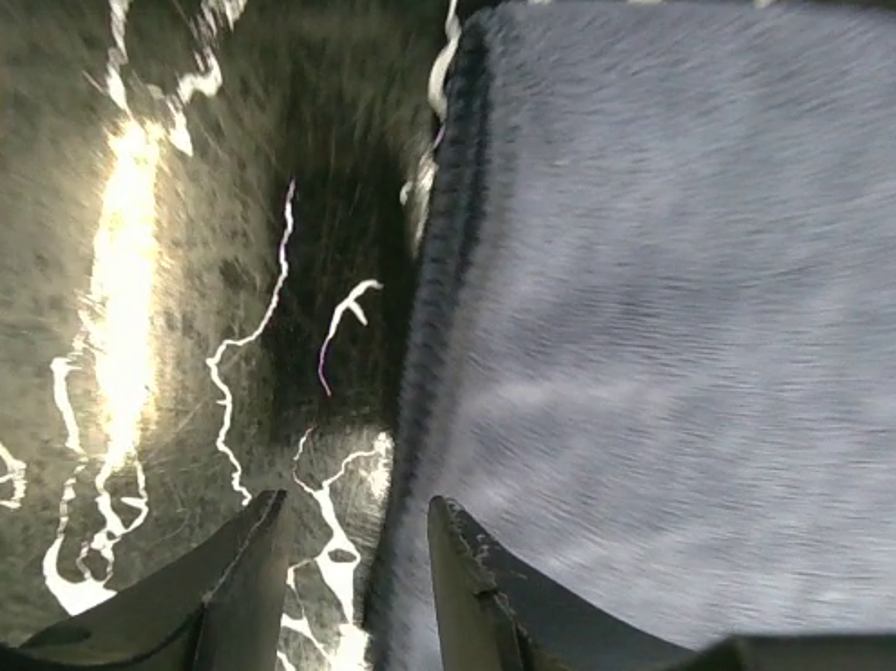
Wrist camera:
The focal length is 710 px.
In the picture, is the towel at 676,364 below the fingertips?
No.
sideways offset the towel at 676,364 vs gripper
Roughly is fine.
That's 7 cm to the right.
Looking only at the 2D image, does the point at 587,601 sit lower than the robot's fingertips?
Yes.
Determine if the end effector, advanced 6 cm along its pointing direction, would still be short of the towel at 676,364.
no
